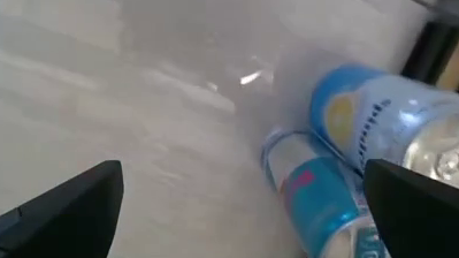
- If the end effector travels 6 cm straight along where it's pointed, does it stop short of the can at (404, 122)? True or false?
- True
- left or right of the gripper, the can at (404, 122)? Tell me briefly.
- The can at (404, 122)? right.
